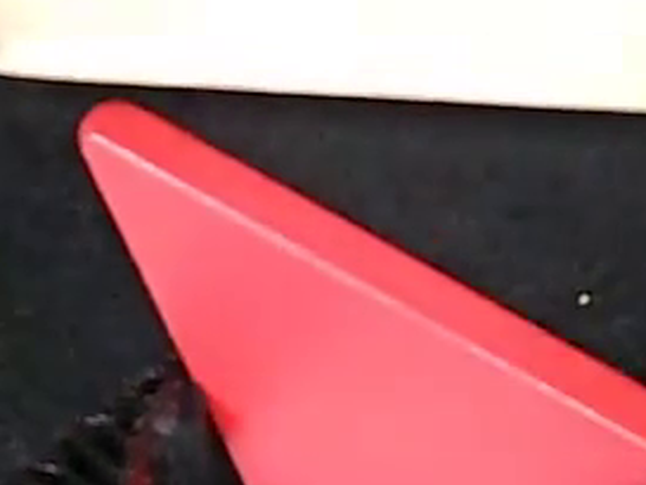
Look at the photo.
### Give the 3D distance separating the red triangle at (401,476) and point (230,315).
Around 28 mm, point to point.

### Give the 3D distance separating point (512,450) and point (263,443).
Around 30 mm, point to point.

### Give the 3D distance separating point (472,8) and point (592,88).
Around 13 mm, point to point.

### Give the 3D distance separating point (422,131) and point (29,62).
Around 40 mm, point to point.

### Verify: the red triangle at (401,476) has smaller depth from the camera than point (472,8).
no

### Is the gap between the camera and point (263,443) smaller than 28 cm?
yes

